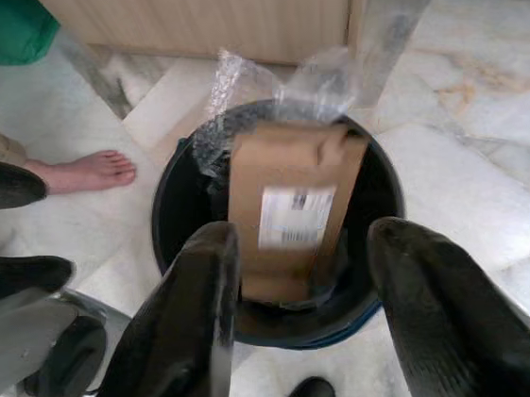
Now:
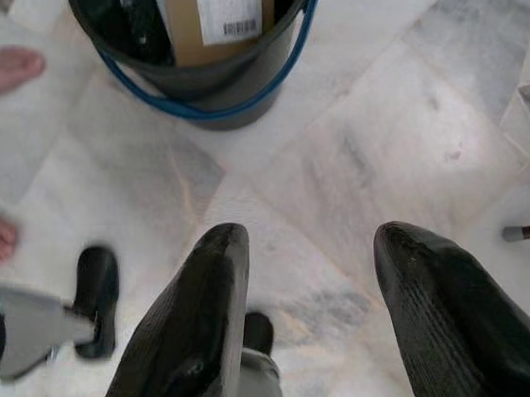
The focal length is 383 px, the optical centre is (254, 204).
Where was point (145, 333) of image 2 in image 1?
on the gripper
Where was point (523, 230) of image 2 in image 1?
out of view
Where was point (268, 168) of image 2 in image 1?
[300, 363]
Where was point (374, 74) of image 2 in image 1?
hidden
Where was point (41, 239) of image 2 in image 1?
hidden
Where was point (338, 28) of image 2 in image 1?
hidden
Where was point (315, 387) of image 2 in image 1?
out of view
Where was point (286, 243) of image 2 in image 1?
out of view
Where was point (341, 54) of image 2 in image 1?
hidden
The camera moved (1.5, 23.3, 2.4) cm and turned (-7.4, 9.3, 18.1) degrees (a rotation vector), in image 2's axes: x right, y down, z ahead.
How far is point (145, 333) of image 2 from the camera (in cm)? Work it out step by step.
Same point in image 1: it moves with the camera, so can't triangulate
Depth by eye ~ 6.3 cm
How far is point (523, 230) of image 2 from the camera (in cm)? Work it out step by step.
Same point in image 1: out of view, so can't triangulate
Depth by eye ~ 61.4 cm
